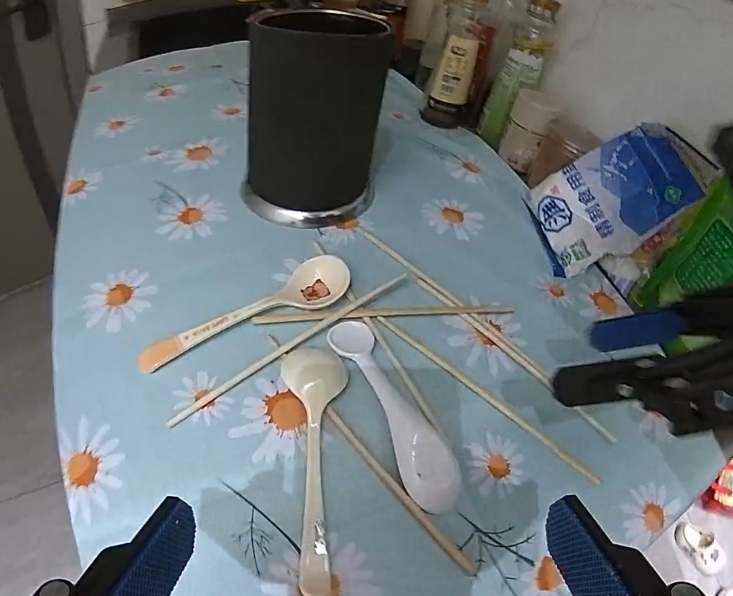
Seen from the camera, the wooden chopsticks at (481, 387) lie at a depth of 0.287 m.
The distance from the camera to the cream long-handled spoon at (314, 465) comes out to 0.234 m.
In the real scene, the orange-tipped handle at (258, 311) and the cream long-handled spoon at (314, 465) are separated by 0.114 m, point to point.
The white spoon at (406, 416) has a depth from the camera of 0.247 m.
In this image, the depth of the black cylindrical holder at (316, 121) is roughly 0.303 m.
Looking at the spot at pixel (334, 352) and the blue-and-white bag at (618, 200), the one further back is the blue-and-white bag at (618, 200).
